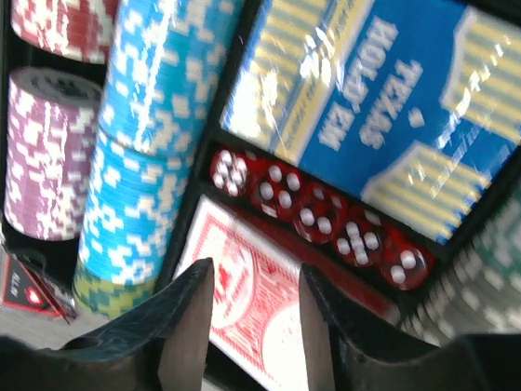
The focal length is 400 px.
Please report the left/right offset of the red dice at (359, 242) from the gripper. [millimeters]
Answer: Right 39 mm.
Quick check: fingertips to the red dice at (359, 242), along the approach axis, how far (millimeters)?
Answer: 8 mm.
